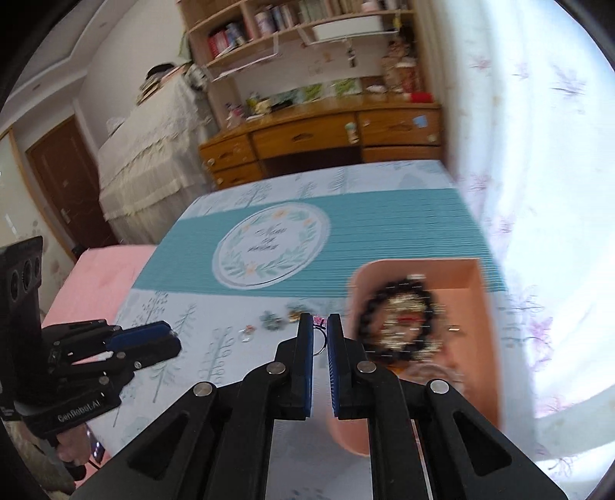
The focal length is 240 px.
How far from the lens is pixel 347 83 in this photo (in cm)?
110.6

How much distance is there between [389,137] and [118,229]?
231.8 cm

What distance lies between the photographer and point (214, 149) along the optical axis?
3.412ft

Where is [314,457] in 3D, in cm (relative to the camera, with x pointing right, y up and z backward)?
(-0.2, -16.9, -15.6)

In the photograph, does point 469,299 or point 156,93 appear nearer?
point 469,299

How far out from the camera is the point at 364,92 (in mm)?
1111

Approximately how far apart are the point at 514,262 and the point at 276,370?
43.6 centimetres

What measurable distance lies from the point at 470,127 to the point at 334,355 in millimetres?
685

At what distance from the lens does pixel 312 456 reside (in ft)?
0.514

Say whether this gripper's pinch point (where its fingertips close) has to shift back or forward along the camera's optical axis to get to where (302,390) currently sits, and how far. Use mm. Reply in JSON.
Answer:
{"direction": "back", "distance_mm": 59}

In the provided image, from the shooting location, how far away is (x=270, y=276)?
324 millimetres

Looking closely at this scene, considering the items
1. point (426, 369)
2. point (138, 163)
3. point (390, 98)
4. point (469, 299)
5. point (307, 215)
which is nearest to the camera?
point (426, 369)

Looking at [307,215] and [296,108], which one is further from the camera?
[296,108]

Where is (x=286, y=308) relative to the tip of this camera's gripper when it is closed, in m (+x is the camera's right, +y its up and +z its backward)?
(-0.038, -0.016, -0.151)

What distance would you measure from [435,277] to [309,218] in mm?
238

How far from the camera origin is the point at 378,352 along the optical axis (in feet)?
0.623

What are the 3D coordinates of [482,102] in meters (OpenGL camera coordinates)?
(0.417, 0.408, -0.376)

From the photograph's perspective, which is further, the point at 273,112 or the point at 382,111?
the point at 273,112

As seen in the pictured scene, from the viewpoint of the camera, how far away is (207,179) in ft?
4.087

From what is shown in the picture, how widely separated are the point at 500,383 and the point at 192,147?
1.532 m

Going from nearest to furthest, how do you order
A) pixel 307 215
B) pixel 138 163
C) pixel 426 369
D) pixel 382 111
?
pixel 426 369 → pixel 307 215 → pixel 382 111 → pixel 138 163

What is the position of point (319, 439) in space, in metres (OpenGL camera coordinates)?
(0.002, -0.155, -0.168)

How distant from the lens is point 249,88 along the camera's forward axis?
1210mm

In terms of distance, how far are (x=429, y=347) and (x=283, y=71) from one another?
5.307 ft

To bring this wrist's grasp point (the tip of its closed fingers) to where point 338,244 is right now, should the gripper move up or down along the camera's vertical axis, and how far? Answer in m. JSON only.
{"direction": "up", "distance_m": 0.066}

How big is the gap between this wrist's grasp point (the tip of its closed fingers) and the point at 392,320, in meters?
0.114

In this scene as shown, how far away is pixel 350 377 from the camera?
0.248 feet
